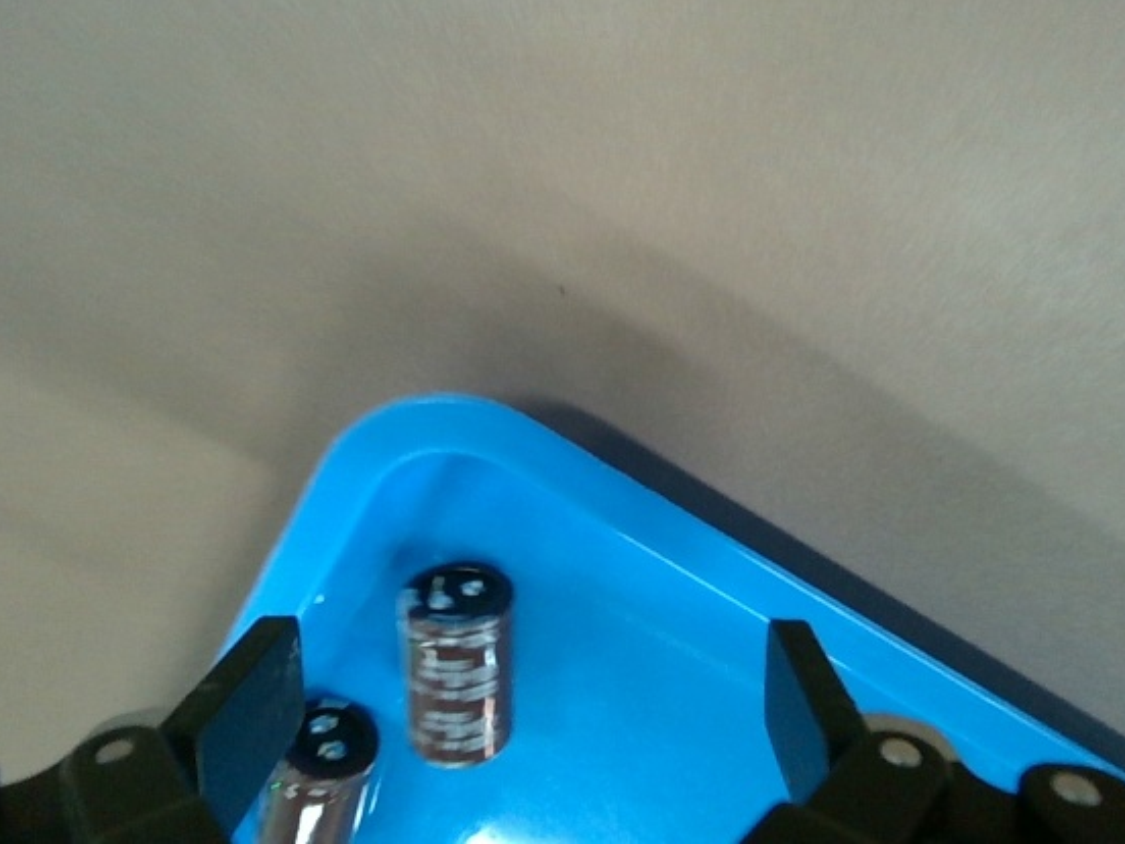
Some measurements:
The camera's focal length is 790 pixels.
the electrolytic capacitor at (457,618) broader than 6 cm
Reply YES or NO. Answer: NO.
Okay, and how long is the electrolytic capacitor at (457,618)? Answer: About 5.0 cm.
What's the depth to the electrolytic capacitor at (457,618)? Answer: About 19.2 cm.
